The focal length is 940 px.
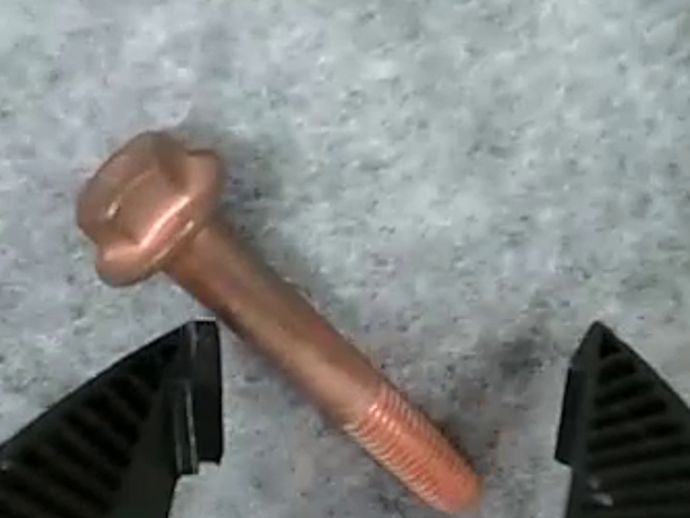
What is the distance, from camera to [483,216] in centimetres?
13.0

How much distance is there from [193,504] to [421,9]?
83 mm

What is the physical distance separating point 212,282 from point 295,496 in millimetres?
48

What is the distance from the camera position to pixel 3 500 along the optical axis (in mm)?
94

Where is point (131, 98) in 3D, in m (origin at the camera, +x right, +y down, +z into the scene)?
(-0.027, -0.020, 0.117)

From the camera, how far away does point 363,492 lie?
150 millimetres

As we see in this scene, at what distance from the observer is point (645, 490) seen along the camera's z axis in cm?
9.9

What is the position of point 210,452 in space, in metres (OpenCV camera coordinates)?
(-0.017, 0.025, 0.120)

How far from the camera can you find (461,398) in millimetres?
144

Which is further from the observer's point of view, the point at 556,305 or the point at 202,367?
the point at 556,305

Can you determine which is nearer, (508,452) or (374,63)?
(374,63)

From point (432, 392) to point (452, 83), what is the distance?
48mm

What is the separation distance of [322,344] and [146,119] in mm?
38

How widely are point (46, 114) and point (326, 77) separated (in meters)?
0.036

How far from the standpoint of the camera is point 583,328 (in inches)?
5.51

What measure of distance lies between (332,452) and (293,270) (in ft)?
0.106

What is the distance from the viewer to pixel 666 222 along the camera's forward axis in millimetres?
134

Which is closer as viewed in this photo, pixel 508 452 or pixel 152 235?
pixel 152 235

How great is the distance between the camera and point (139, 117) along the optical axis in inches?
4.63

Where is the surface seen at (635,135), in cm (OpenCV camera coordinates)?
(3.8, -1.6, 12.7)

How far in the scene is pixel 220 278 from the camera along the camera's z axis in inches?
4.60
